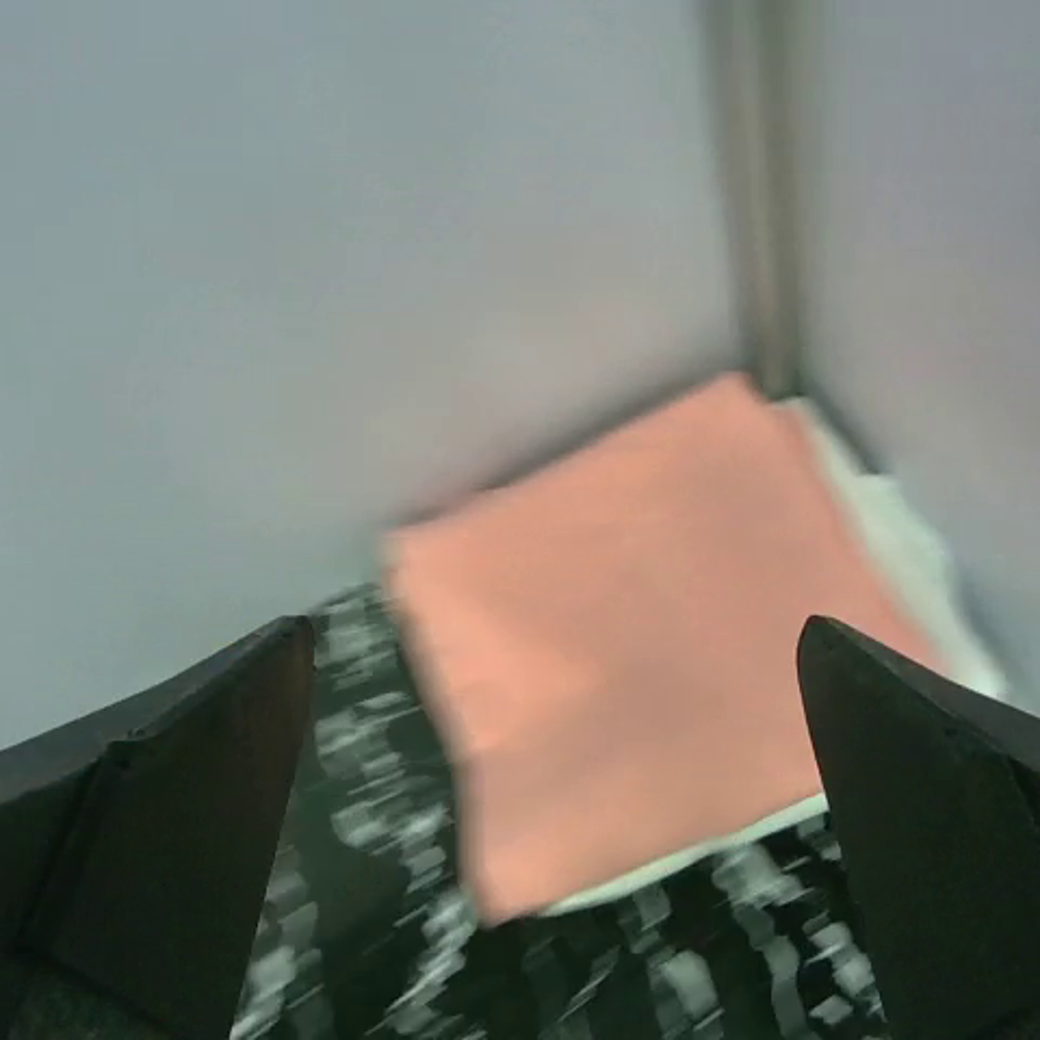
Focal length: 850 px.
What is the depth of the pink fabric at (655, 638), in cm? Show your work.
Real span ≈ 23.4 cm
Edges: (447, 739), (855, 543)
Span in the image = √((855 - 447)² + (739 - 543)²) = 453 px
Depth = focal length · real span / span in the image = 850 · 23.4 / 453 = 43.9 cm
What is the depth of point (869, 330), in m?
0.365
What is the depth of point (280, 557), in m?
0.473
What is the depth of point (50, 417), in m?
0.322
